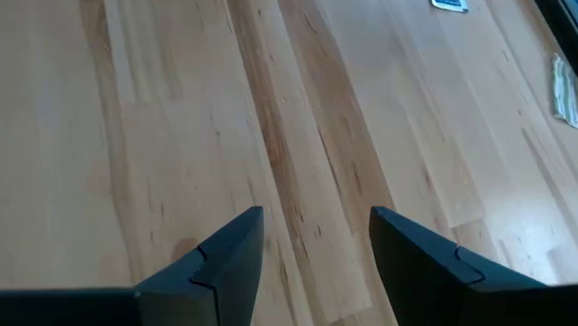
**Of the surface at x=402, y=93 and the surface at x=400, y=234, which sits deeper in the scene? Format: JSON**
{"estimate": "surface at x=402, y=93"}

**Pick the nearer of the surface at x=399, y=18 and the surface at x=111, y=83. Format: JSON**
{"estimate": "surface at x=111, y=83"}

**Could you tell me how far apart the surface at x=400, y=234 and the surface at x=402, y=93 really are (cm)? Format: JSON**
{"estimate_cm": 22.9}

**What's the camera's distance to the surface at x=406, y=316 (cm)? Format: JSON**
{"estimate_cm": 8.0}

